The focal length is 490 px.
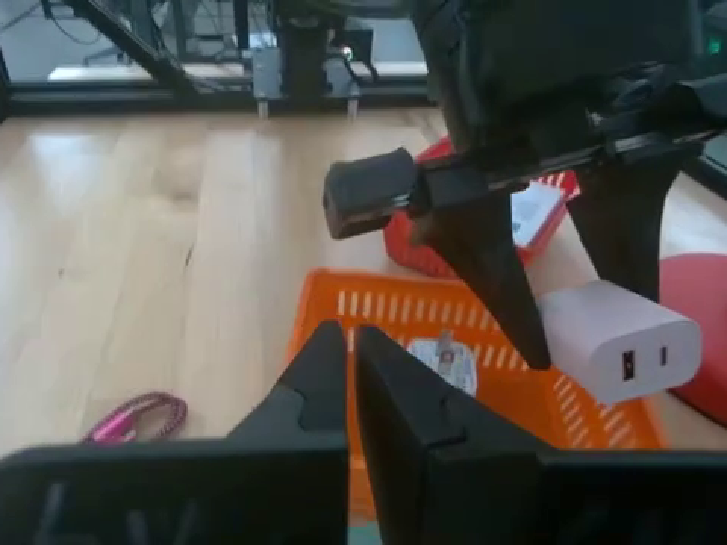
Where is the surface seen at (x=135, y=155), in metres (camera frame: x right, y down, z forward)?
(-0.231, -0.119, 0.479)

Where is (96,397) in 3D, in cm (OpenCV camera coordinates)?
(-14.6, 6.8, 25.5)

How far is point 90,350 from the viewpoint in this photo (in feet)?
0.920

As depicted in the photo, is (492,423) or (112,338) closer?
(492,423)

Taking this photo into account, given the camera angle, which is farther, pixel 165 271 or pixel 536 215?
pixel 536 215

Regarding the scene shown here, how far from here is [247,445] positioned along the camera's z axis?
36mm

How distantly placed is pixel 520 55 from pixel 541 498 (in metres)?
0.170

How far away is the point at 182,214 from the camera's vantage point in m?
0.402

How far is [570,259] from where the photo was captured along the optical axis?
39.9 centimetres

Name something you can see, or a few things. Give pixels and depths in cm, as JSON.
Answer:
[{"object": "orange bin", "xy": [449, 361], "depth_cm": 23.8}]

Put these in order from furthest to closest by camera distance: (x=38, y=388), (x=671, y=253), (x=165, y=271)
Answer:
(x=671, y=253), (x=165, y=271), (x=38, y=388)

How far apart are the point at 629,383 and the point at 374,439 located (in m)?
0.146

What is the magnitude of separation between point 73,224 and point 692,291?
1.475ft

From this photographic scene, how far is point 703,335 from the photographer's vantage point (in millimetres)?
305

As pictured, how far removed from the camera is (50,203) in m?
0.400

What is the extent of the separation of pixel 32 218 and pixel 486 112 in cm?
37.0

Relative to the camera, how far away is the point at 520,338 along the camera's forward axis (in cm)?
21.5

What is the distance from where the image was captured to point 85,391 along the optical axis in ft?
0.844
